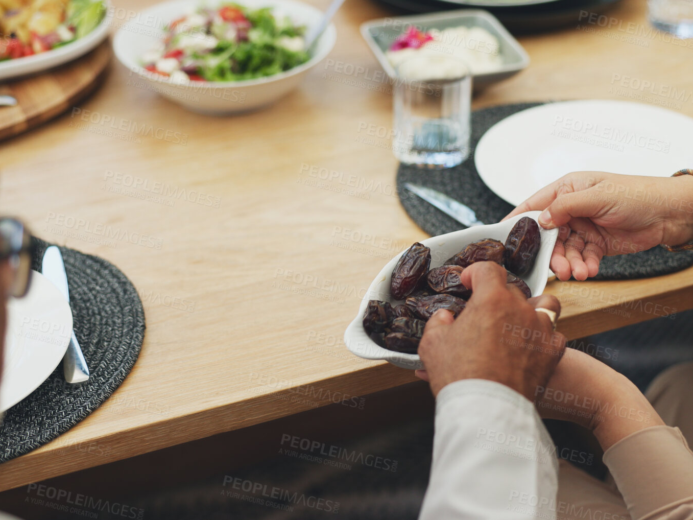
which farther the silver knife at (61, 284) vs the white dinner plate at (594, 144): The white dinner plate.
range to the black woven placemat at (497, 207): 88 cm.
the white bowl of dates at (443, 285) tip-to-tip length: 20 cm.
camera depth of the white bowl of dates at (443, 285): 68 cm.
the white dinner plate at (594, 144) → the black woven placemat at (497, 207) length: 16 cm.
